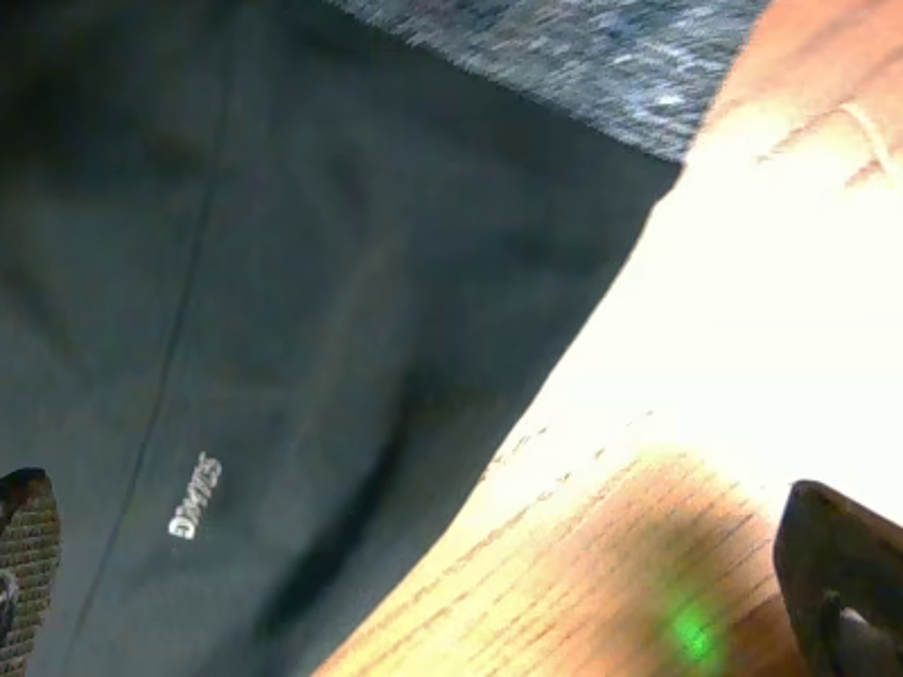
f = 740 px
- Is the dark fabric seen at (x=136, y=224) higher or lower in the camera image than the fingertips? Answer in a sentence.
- The dark fabric seen at (x=136, y=224) is higher in the camera image.
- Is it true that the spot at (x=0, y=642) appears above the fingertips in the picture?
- No.
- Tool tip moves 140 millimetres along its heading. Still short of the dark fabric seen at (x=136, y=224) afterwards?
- no
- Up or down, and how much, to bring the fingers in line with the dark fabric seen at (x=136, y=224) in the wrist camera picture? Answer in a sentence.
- In the wrist view, the vertical jog that puts the tool tip in line with the dark fabric seen at (x=136, y=224) is 13 millimetres up.
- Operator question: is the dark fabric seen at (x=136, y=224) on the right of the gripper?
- no
